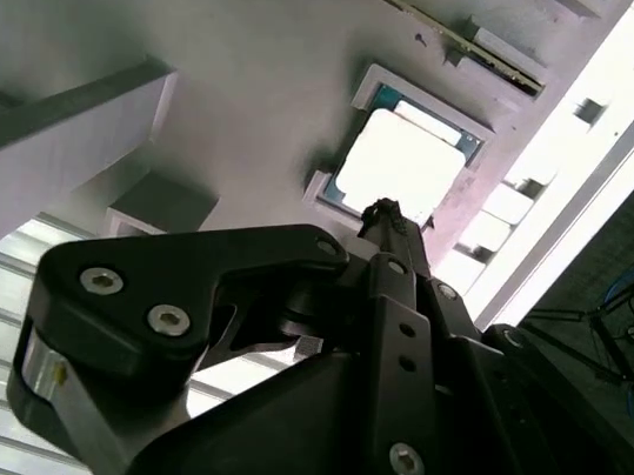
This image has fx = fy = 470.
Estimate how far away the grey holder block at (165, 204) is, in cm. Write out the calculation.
Actual span ≈ 4.4 cm
Edges: (112, 204), (214, 204)
Span in pixels = 214 - 112 = 102 px
Distance from the camera = focal length * actual span / span in pixels = 470 * 4.4 / 102 = 20.3 cm
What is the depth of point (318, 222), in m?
0.22
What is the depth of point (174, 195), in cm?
20.5
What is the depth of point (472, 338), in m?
0.12
